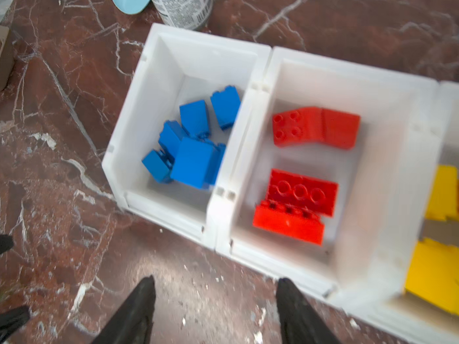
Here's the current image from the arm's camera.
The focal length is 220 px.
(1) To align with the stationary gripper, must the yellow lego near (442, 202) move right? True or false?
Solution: false
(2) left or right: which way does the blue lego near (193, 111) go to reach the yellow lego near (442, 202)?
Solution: right
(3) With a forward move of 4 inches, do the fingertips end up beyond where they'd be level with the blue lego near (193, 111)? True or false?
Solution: false
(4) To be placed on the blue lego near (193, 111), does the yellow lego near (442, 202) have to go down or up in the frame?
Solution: up
